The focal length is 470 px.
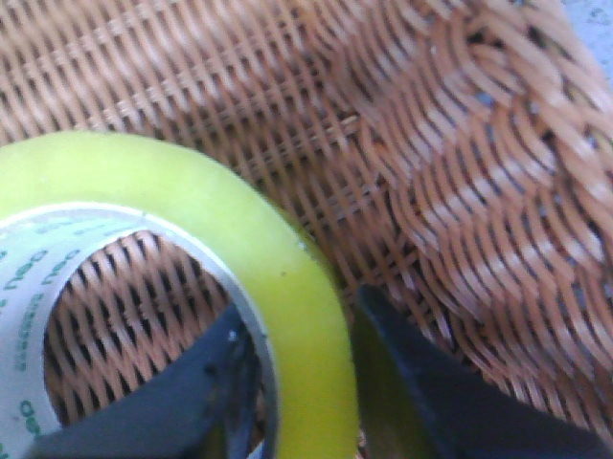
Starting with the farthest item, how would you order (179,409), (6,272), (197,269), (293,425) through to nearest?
(197,269), (6,272), (293,425), (179,409)

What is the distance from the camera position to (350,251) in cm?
14.1

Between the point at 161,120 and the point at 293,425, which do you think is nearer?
the point at 293,425

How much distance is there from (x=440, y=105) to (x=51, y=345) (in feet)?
0.44

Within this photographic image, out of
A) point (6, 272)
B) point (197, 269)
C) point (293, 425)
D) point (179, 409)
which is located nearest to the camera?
point (179, 409)

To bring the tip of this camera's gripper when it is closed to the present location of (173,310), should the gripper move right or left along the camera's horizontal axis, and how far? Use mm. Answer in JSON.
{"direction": "left", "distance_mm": 40}

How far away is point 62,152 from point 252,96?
0.07 metres

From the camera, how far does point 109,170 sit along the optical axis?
0.309 feet

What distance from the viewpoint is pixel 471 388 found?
0.07 meters

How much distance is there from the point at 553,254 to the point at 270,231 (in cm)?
6.3

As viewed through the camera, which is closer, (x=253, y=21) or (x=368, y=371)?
(x=368, y=371)

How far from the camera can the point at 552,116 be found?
0.09 metres

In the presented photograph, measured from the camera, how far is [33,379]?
142mm

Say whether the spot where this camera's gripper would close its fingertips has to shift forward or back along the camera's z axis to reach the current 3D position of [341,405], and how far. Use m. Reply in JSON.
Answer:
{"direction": "back", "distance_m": 0.025}

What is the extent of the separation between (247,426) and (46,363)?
87 mm

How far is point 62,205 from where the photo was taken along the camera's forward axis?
0.09 metres

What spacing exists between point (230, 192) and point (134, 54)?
89 mm

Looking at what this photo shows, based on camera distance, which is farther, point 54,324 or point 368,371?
point 54,324

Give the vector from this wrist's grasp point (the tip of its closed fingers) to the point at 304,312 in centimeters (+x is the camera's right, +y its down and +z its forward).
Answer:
(0.0, -1.3, -2.6)

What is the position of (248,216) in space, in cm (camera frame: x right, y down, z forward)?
(-1.1, 0.1, 9.2)

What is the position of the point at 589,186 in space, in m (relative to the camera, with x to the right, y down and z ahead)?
(0.054, -0.004, 0.092)

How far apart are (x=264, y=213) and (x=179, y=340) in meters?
0.07

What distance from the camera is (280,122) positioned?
148 mm

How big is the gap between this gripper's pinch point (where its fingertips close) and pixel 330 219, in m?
0.04

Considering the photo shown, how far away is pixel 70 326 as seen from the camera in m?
0.15

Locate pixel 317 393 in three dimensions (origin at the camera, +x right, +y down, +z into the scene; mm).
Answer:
(2, 35, 90)

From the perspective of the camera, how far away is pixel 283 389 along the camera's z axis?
8.9cm
